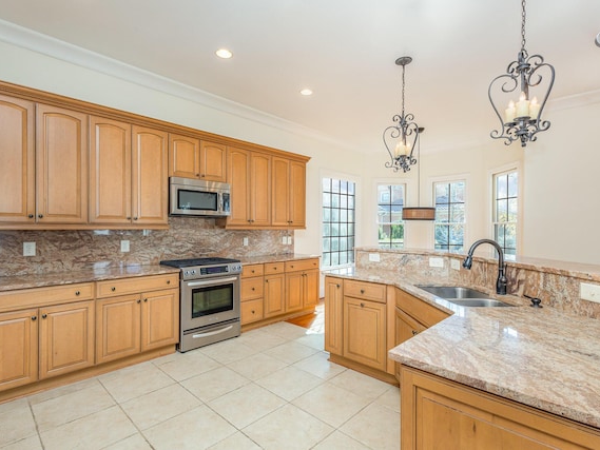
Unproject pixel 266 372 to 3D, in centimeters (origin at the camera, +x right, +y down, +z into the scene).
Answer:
(-31, 137, 290)

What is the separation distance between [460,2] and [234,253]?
11.8 feet

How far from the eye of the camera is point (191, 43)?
112 inches

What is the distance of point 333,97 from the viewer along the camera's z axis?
13.1 ft

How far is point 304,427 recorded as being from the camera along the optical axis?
214 centimetres

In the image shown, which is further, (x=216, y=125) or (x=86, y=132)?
(x=216, y=125)

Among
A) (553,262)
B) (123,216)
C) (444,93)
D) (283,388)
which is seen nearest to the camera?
(553,262)

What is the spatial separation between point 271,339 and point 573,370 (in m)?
3.03

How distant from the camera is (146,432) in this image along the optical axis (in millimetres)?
2062

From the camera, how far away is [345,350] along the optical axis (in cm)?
296

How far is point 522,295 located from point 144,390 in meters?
2.94

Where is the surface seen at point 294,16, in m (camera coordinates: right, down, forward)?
(-0.04, -1.65, 2.45)

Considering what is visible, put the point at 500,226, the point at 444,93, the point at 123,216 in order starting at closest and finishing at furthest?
the point at 123,216, the point at 444,93, the point at 500,226

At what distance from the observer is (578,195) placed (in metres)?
3.71

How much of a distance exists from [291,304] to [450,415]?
3.37 metres

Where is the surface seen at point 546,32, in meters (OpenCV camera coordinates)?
(2.07, -1.62, 2.60)

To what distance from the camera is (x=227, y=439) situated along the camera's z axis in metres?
2.00

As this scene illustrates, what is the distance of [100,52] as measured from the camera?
9.87 ft

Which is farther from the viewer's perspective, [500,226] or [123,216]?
[500,226]

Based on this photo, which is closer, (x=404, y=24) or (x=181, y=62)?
(x=404, y=24)

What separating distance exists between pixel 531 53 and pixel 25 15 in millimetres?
4419

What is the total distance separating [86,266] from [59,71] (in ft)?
6.20

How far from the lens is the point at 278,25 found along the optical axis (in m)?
2.57
